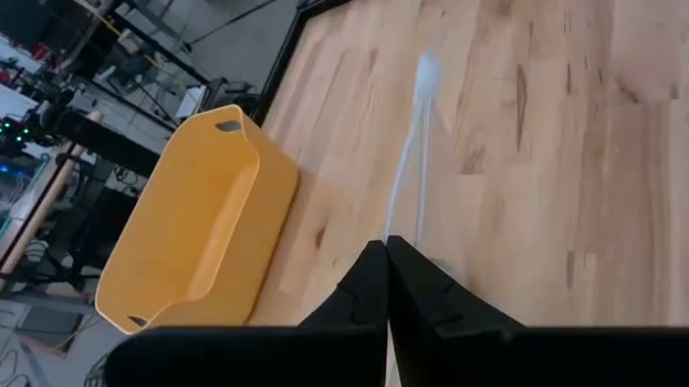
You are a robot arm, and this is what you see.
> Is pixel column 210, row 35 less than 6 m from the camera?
Yes
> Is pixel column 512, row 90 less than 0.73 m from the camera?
Yes
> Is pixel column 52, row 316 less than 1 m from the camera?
No
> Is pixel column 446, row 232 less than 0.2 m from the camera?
No
